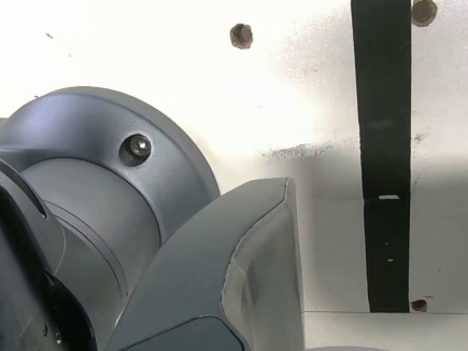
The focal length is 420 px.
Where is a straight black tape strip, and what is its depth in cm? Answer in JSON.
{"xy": [382, 40], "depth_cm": 14.7}
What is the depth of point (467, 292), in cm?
20.2
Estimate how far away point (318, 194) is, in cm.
18.5
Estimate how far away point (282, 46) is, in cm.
15.3
